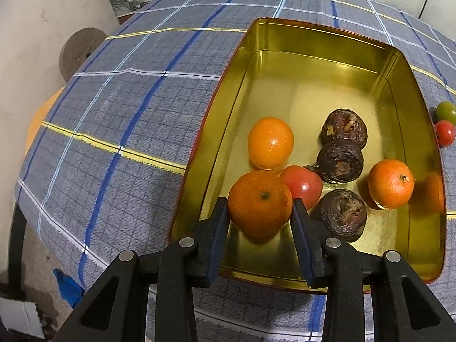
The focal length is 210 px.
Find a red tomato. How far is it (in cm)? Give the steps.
Pixel: (305, 185)
Endpoints: (285, 169), (319, 198)
Size in pixels = sqrt((319 - 285)^2 + (198 - 169)^2) = 45 px
True size ≈ 3.0 cm
Depth = focal length * true size / size in pixels = 210 * 3.0 / 45 = 14.0 cm
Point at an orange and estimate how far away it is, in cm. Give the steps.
Pixel: (270, 141)
Endpoints: (247, 143), (293, 143)
Size in pixels = 293 - 247 = 46 px
True size ≈ 3.3 cm
Depth = focal length * true size / size in pixels = 210 * 3.3 / 46 = 15.1 cm
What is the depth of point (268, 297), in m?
0.118
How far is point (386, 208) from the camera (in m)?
0.130
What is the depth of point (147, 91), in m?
0.211
